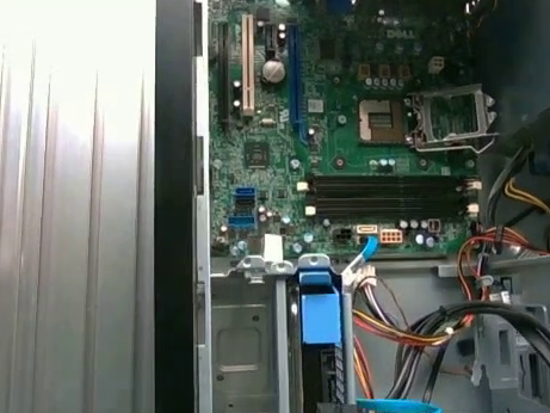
**Question:** Estimate the camera's range to the point at (28, 382). Answer in cm. No need to be exact.
**Answer:** 39 centimetres

**Question:** What's the distance from my viewpoint to the disk near (327, 368), in cm? No need to be exact.
**Answer:** 25 centimetres

**Question:** Looking at this photo, what's the depth of the point at (272, 93), in cm? No need to be exact.
**Answer:** 42 centimetres

**Question:** depth from camera for the point at (328, 185)
Answer in cm. No need to be exact.
**Answer:** 40 centimetres

**Question:** From where this photo was taken, how far away is the point at (96, 105), in cm? No need to be exact.
**Answer:** 43 centimetres

**Question:** Distance from the point at (80, 304) to the point at (28, 382), in cm? No need to be exact.
**Answer:** 7 centimetres

**Question:** Taking depth into account, what's the distance between the point at (328, 185) and the disk near (327, 368), in cm? No need to be exact.
**Answer:** 19 centimetres

